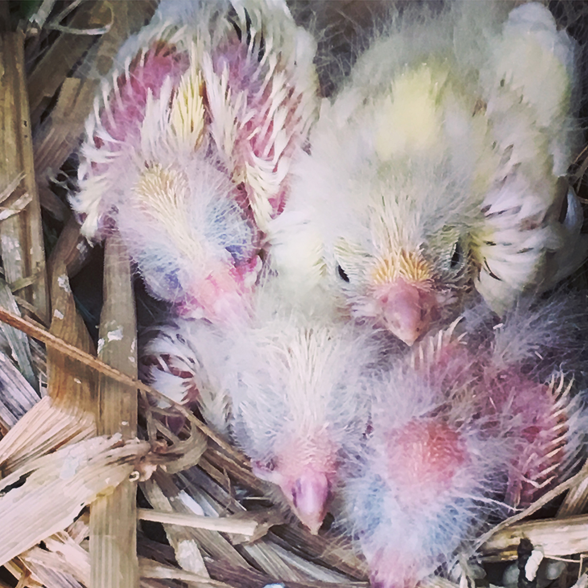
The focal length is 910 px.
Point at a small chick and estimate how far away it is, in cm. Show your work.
Pixel: (276, 390)
Endpoints: (174, 319), (352, 455)
Size in pixels = √((352 - 174)² + (455 - 319)²) = 224 px
Physical size ≈ 3.8 cm
Distance from the camera = focal length × physical size / size in pixels = 910 × 3.8 / 224 = 15.4 cm
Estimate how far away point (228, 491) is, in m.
0.156
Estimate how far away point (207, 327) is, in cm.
15.6
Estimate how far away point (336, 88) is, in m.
0.152
